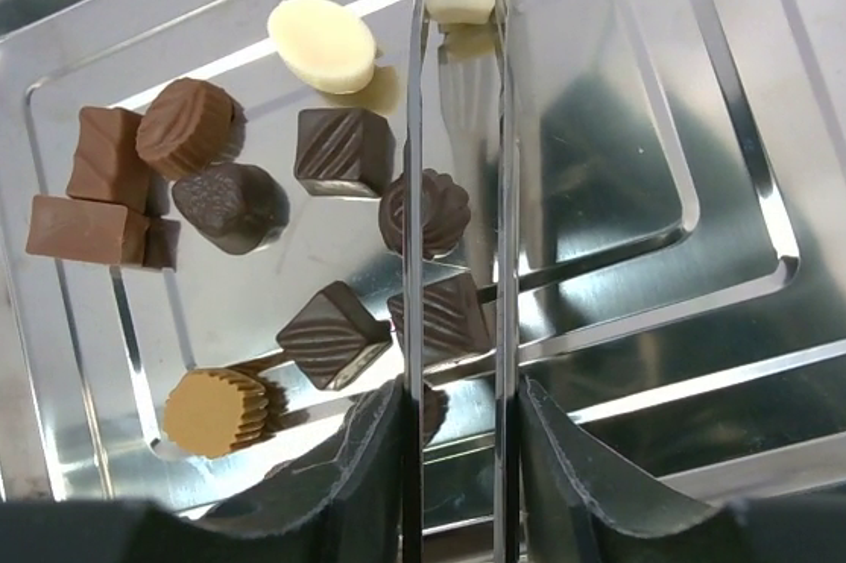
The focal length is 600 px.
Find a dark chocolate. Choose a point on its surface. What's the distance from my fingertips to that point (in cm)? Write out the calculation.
Where the fingertips would meet: pixel (460, 393), depth ≈ 14.9 cm
Dark chocolate: pixel (233, 202), depth ≈ 18.9 cm
Ahead = object depth - fingertip depth = 18.9 - 14.9 = 4.0 cm
Right of the fingertips ≈ -7.3 cm
Down from the fingertips ≈ -5.5 cm
Total distance = √(ahead² + right² + down²) = √(4.0² + (-7.3)² + (-5.5)²) = 10.0 cm
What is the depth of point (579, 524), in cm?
6.5
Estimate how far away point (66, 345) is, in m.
0.22
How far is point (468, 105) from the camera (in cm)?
19.2
